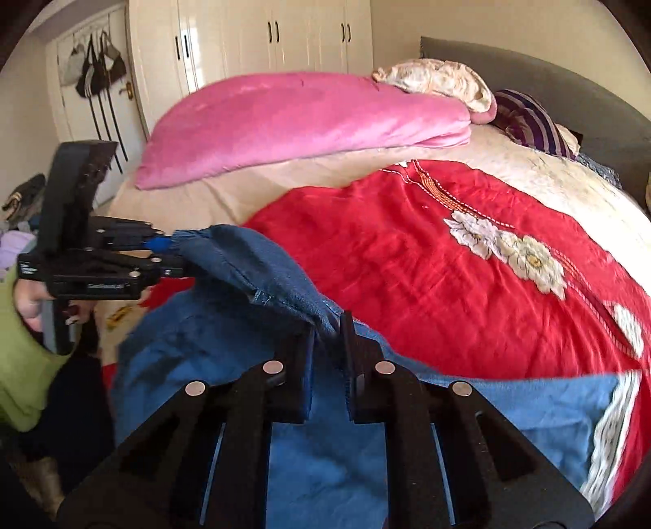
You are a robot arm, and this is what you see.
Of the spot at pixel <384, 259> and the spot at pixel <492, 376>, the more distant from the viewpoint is the spot at pixel <384, 259>.
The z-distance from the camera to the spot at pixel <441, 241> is 11 in.
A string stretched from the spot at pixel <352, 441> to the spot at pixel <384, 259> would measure 7 in.
